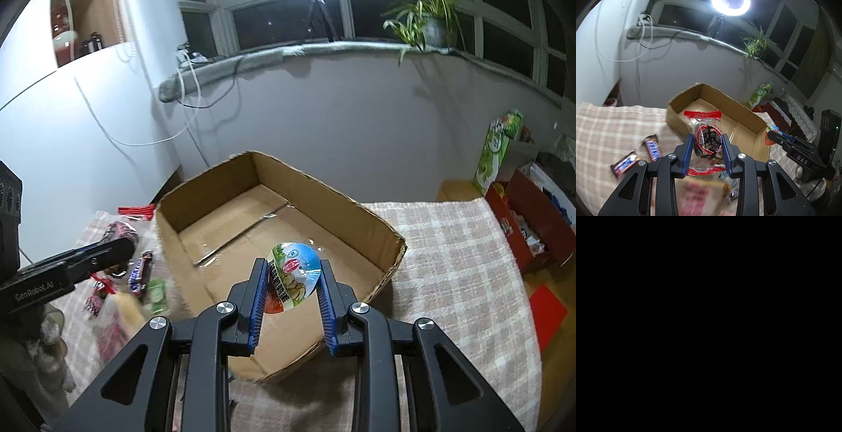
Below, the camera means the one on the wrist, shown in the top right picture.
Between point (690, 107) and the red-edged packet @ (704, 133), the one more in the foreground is the red-edged packet @ (704, 133).
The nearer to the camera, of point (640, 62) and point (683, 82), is point (640, 62).
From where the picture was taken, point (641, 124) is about 0.204 m away.
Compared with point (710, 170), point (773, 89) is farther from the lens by 0.820 m.
